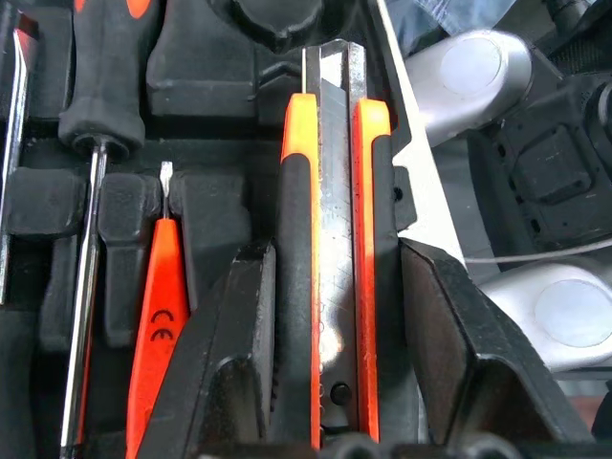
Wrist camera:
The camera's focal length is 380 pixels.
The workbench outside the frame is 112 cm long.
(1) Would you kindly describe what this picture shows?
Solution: A black two-fingered gripper holds an orange and black tool with a metal middle, which looks like a utility knife, over a black molded tray with screwdrivers, and some silver-grey equipment is on the right.
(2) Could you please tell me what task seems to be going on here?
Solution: Picking up or placing a hand tool
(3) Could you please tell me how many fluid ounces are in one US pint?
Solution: There are 16 US fluid ounces in one US pint.
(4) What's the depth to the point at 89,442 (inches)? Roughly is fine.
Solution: ~4 inches
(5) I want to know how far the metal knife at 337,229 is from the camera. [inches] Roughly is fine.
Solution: ~4 inches
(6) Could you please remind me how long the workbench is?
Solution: 112 cm
